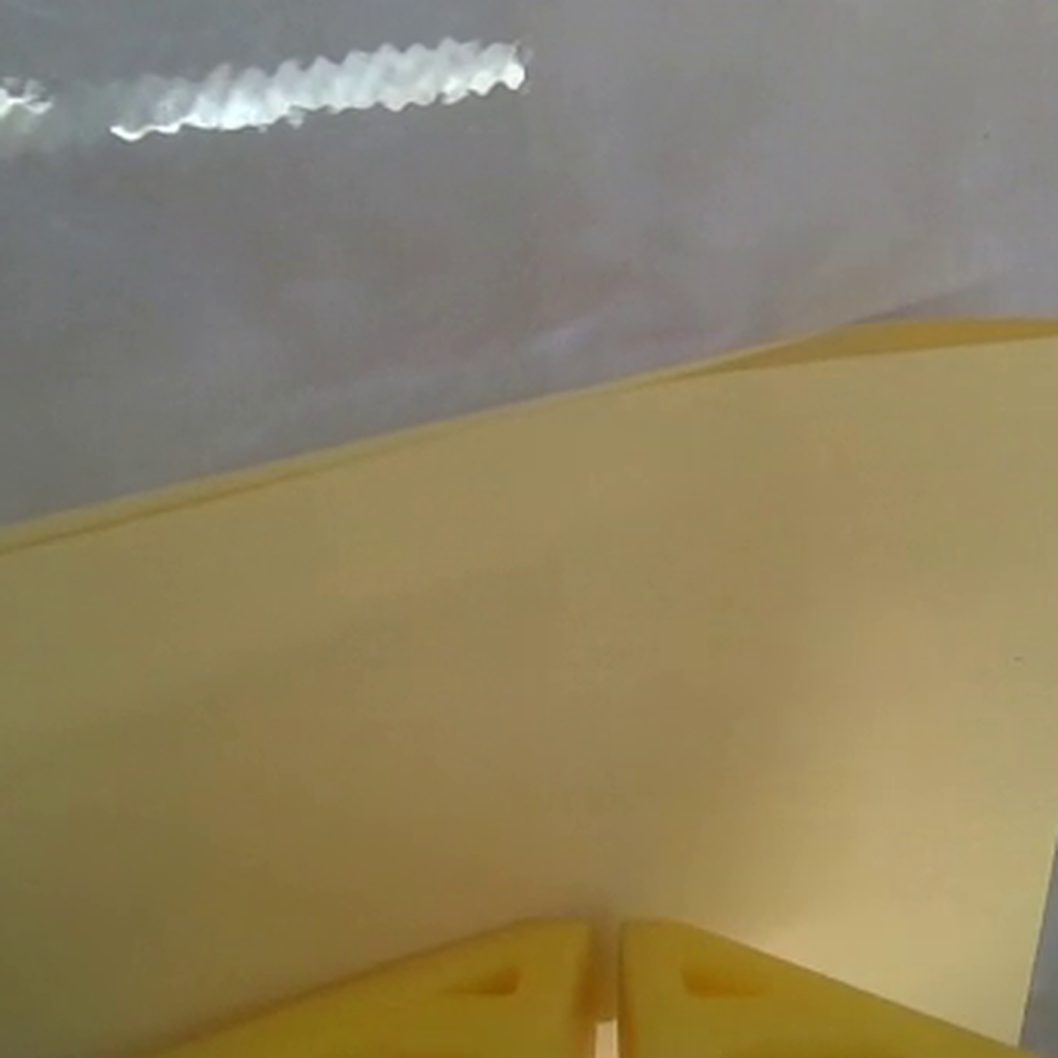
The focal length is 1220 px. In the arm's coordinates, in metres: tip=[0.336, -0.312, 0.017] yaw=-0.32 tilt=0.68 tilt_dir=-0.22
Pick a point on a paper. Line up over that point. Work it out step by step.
Paper: pixel (717, 646)
Going straight down, the gripper lands at: (601, 974)
Gap right in the picture ≈ 0.008 m
Gap up in the picture ≈ 0.027 m
Picture right, in the arm's axes = (cos(yaw), sin(yaw)) = (cos(-0.32), sin(-0.32)) = (0.949, -0.315)
Picture up, in the arm's axes = (-sin(yaw), cos(yaw)) = (0.315, 0.949)
Move = gap right × picture right + gap up × picture up = 0.008 × (0.949, -0.315) + 0.027 × (0.315, 0.949) = (0.016, 0.023) m
Goal = tip + move = (0.336, -0.312) + (0.016, 0.023) = (0.352, -0.289) m
Distance to move = √(0.016² + 0.023²) = 0.028 m
Already lined up (within 0.02 m)? 0.028 ≥ 0.02, so no
